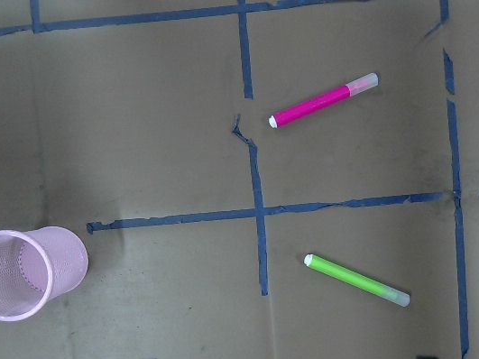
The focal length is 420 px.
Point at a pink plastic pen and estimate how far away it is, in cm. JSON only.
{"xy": [369, 81], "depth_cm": 48.5}
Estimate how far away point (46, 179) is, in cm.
49.8
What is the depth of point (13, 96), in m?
0.492
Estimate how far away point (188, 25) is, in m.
0.489
